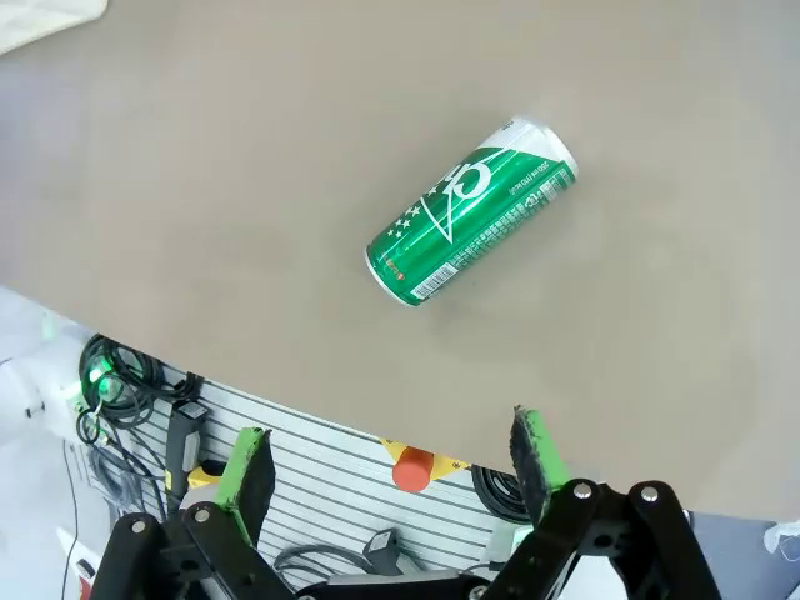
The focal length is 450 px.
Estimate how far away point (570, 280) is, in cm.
29.4
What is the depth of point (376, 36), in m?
0.29
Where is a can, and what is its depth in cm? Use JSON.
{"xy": [513, 175], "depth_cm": 24.2}
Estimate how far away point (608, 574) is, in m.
0.38
